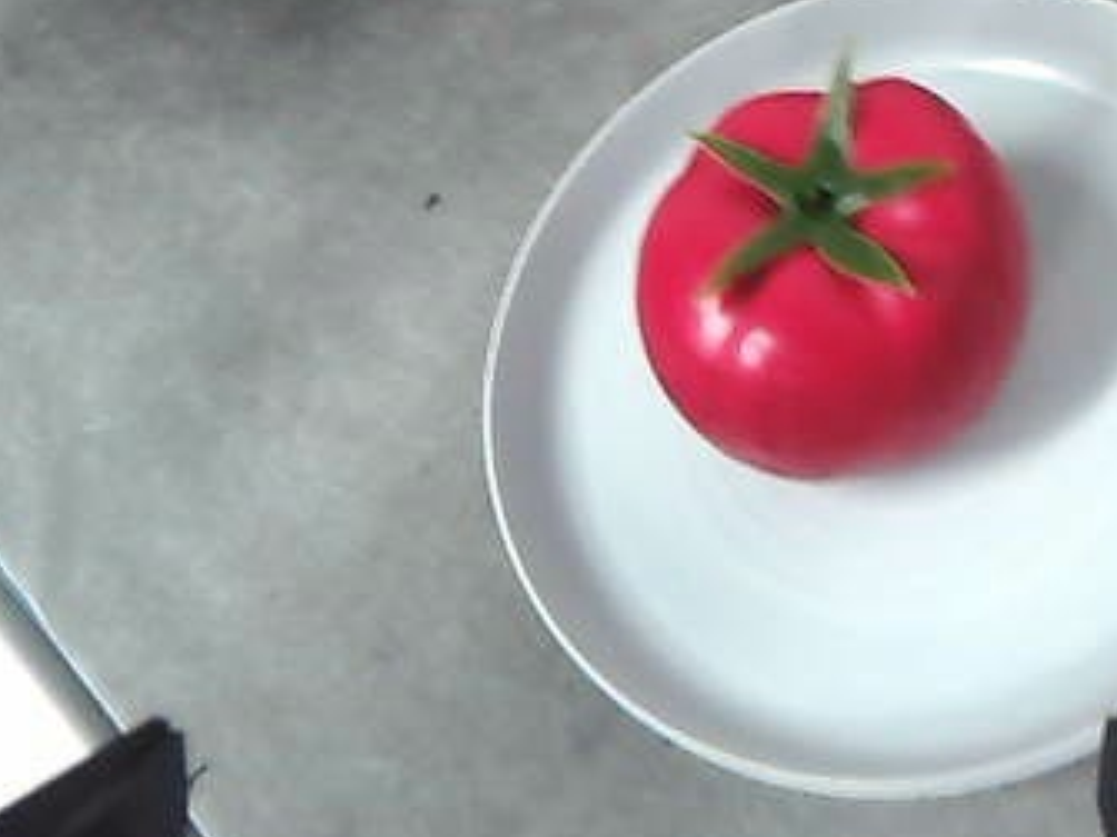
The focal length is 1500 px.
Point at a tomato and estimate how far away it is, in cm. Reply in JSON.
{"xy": [835, 255], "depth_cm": 27.7}
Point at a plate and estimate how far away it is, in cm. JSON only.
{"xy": [931, 625], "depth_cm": 31.1}
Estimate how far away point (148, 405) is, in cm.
41.6
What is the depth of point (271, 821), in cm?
35.5
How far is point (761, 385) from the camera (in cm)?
28.2
